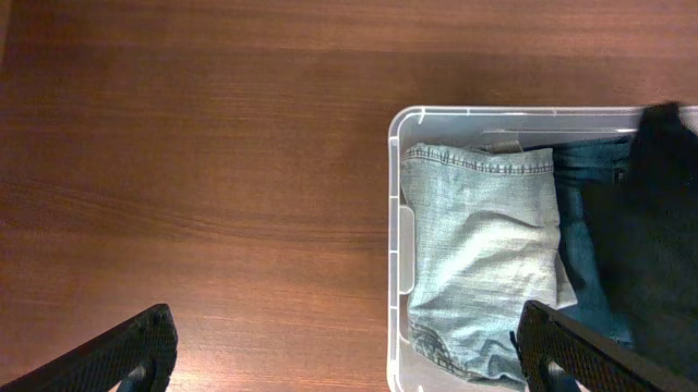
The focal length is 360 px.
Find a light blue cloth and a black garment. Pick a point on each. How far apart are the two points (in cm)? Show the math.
Light blue cloth: at (478, 194), depth: about 37.4 cm
Black garment: at (656, 252), depth: about 33.3 cm
Difference across the image: about 16.5 cm
Depth difference = 37.4 - 33.3 = 4.1 cm
Distance = sqrt(difference across the image^2 + depth difference^2) = sqrt(16.5^2 + 4.1^2) = 17.0 cm
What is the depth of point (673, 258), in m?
0.32
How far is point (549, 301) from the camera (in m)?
0.35
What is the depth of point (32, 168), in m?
0.51
